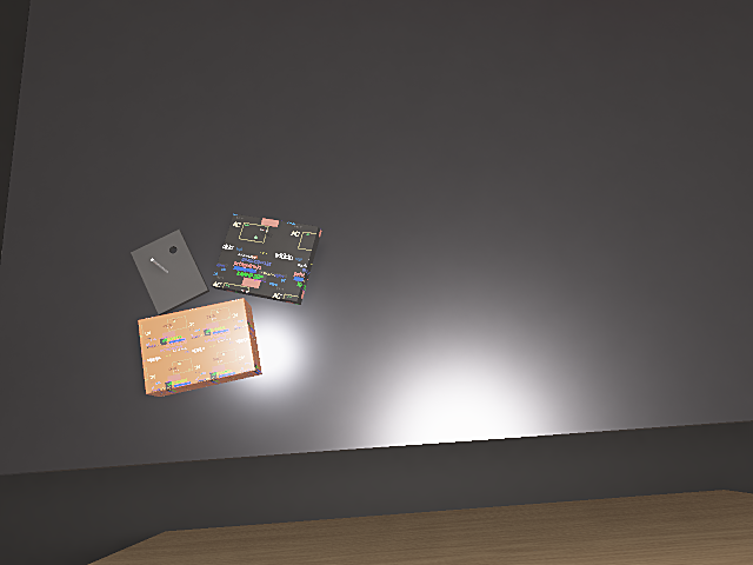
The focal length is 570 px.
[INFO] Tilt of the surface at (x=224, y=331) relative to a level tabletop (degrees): 0°
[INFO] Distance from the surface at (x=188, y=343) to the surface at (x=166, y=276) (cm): 14.5 cm
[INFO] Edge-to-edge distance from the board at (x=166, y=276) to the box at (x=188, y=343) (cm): 1.6 cm
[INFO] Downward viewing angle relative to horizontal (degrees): 74°
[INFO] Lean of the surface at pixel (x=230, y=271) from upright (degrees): 78°
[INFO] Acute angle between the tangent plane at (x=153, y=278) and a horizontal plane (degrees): 0°
